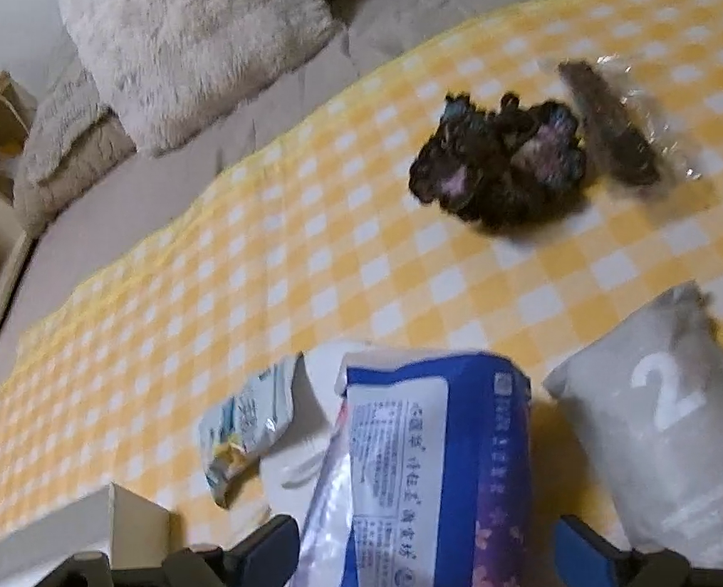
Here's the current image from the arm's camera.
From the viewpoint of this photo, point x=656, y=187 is 23.7 cm away.
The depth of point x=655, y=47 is 29.8 cm.
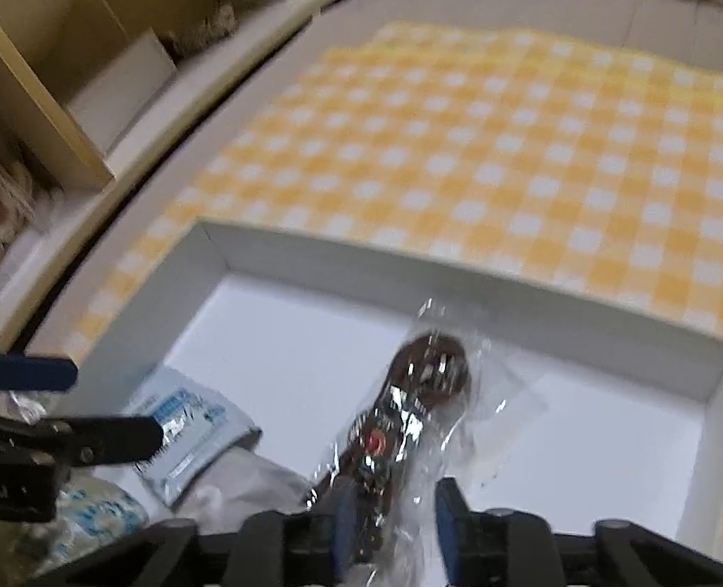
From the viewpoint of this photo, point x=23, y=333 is 41.4 cm away.
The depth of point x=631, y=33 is 43.6 cm.
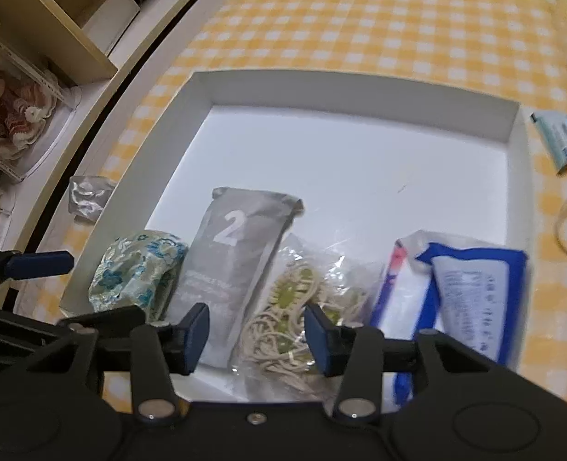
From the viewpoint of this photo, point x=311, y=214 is 26.9 cm away.
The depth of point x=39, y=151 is 40.6 cm.
